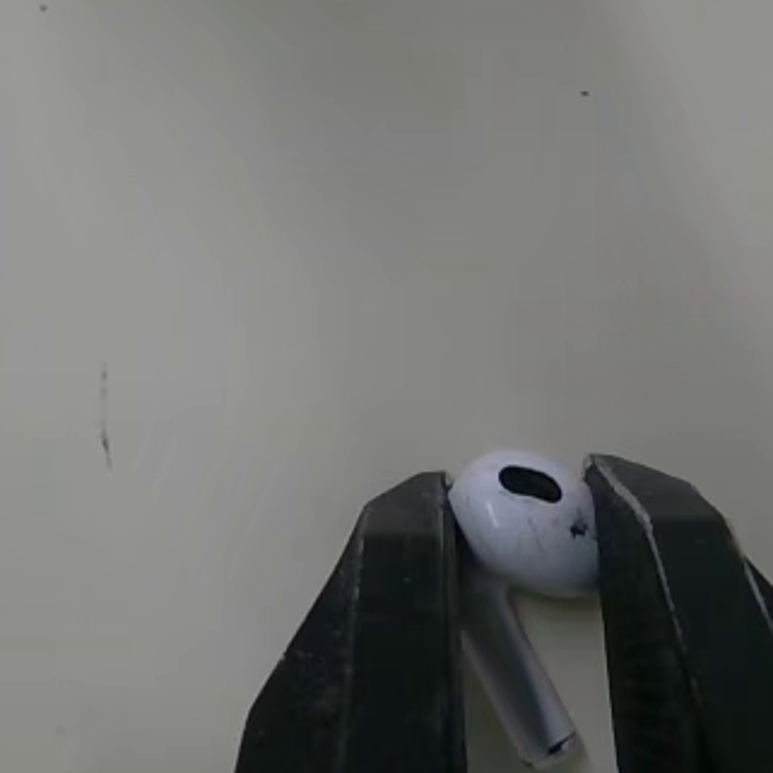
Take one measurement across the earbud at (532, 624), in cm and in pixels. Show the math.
True size ≈ 3.2 cm
Endpoints: (517, 450), (545, 767)
Size in the image = √((545 - 517)² + (767 - 450)²) = 318 px
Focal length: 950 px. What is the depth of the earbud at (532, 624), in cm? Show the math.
Distance = focal length × true size / size in the image = 950 × 3.2 / 318 = 9.6 cm
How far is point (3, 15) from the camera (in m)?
0.122
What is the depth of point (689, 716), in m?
0.065
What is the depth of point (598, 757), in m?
0.093
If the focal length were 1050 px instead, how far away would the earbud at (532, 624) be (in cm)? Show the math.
Distance = focal length × true size / size in the image = 1050 × 3.2 / 318 = 10.6 cm
